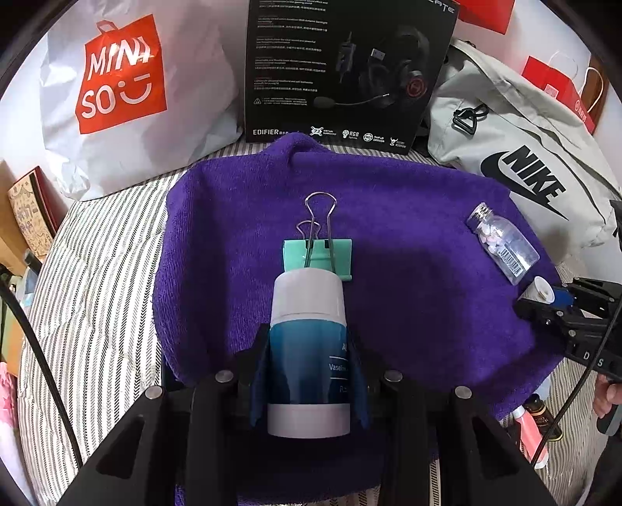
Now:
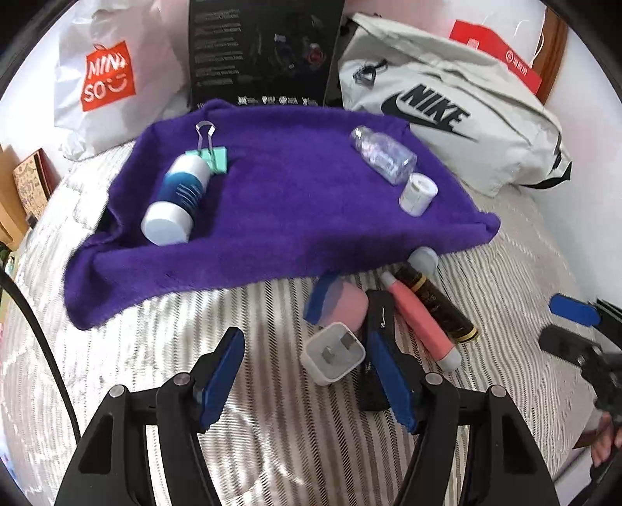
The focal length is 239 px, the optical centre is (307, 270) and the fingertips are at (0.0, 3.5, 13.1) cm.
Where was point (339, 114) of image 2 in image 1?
[452, 178]
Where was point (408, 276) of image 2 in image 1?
[533, 405]
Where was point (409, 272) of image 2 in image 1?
[536, 402]
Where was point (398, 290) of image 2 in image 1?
[524, 420]
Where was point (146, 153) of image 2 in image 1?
[199, 226]
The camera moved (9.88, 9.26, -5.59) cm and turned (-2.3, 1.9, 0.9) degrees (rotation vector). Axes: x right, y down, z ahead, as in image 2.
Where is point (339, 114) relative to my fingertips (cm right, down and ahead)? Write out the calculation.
In image 1: (452, 178)
Lens distortion: too large to triangulate
Estimated depth ~ 25.5 cm
Right of the camera ~ 4.1 cm
Down from the camera ~ -19.7 cm
From the fingertips = (right, down, depth) - fingertips = (4.1, -19.7, 25.5) - (0.0, 3.5, 13.1) = (4.1, -23.2, 12.4) cm
Between the fingers? no
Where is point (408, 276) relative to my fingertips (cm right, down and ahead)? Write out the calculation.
In image 1: (533, 405)
Lens distortion: too large to triangulate
Estimated depth ~ 15.9 cm
Right of the camera ~ 7.1 cm
Down from the camera ~ 0.4 cm
From the fingertips = (right, down, depth) - fingertips = (7.1, 0.4, 15.9) - (0.0, 3.5, 13.1) = (7.1, -3.1, 2.8) cm
Between the fingers? no
